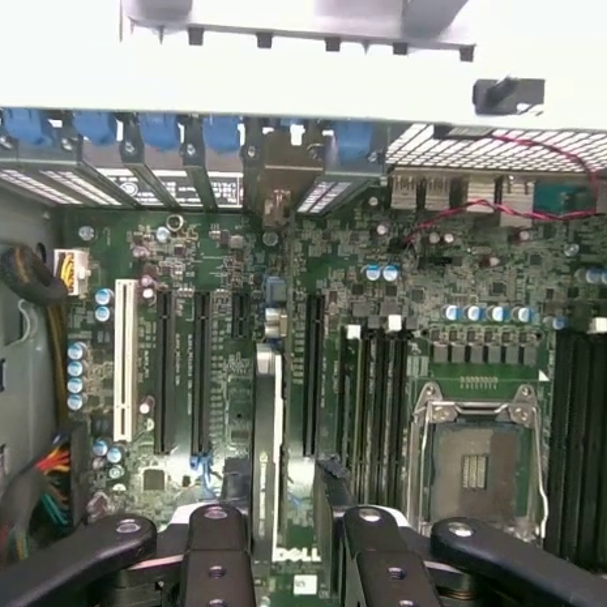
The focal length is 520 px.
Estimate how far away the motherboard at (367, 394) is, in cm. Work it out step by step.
Physical size: about 30.2 cm
Endpoints: (71, 418), (606, 376)
Size in the image = sqrt((606 - 71)^2 + (418 - 376)^2) = 537 px
Distance = focal length * physical size / size in the image = 520 * 30.2 / 537 = 29.2 cm
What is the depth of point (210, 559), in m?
0.087
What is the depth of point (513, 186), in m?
0.255
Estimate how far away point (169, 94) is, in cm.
13.0
